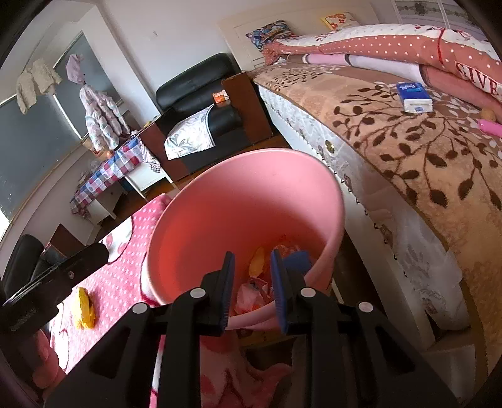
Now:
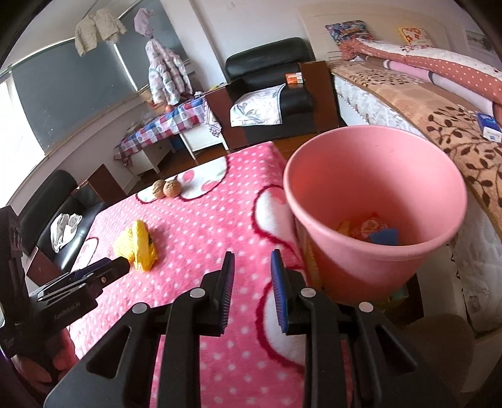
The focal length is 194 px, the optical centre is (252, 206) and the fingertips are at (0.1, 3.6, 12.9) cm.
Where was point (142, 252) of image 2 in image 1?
[85, 314]
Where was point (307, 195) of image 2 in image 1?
[195, 243]
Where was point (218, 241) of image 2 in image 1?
[124, 301]
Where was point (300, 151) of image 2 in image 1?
[170, 206]
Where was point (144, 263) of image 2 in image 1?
[87, 323]
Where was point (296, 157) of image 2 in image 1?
[165, 217]
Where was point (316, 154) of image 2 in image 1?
[192, 202]
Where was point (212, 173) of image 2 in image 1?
[124, 234]
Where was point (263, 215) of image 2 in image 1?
[144, 278]
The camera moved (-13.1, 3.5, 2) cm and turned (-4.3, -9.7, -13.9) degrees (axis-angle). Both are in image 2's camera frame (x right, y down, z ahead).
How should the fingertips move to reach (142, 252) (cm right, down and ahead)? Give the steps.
In image 1: (85, 314)
Lens distortion: too large to triangulate
Estimated depth ~ 23.6 cm
Right of the camera ~ -15.4 cm
Down from the camera ~ 6.4 cm
Offset = (right, down, depth) - fingertips = (-15.4, 6.4, 23.6) - (0.1, 3.6, 12.9) = (-15.5, 2.8, 10.7) cm
Would the fingertips close on that exact spot? no
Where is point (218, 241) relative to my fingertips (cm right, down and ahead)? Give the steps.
In image 1: (124, 301)
Lens distortion: too large to triangulate
Estimated depth ~ 22.8 cm
Right of the camera = (x - centre x) * depth / focal length = (218 - 252) * 22.8 / 194 = -4.0 cm
Down from the camera = (y - centre y) * depth / focal length = (241 - 206) * 22.8 / 194 = 4.1 cm
Offset = (right, down, depth) - fingertips = (-4.0, 4.1, 22.8) - (0.1, 3.6, 12.9) = (-4.1, 0.5, 9.9) cm
Would the fingertips close on that exact spot? no
